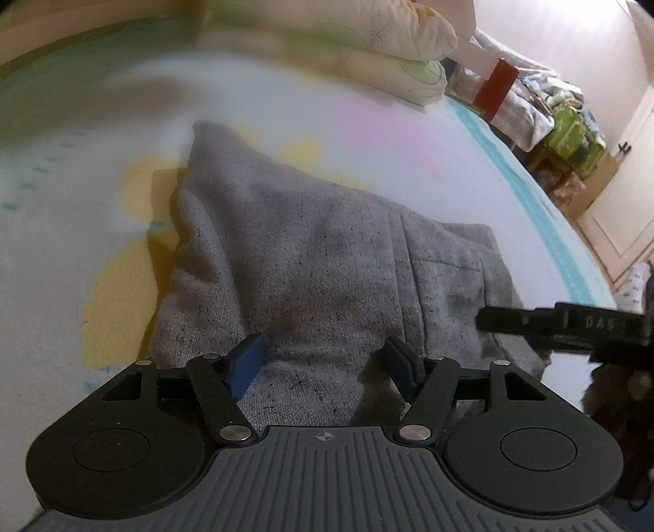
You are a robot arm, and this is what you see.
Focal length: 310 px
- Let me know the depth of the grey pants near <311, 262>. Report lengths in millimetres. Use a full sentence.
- The grey pants near <311, 262> has a depth from the camera of 148 mm.
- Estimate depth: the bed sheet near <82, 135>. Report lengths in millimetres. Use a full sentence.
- The bed sheet near <82, 135> lies at roughly 235 mm from the camera.
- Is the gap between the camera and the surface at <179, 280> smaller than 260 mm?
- Yes.
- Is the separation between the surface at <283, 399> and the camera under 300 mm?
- Yes.
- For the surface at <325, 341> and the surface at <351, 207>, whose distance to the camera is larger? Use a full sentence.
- Of the surface at <325, 341> and the surface at <351, 207>, the camera is farther from the surface at <351, 207>.
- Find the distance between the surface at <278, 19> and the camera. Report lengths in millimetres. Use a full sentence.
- The range from the camera to the surface at <278, 19> is 502 mm.
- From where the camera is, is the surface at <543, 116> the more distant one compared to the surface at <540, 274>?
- Yes.
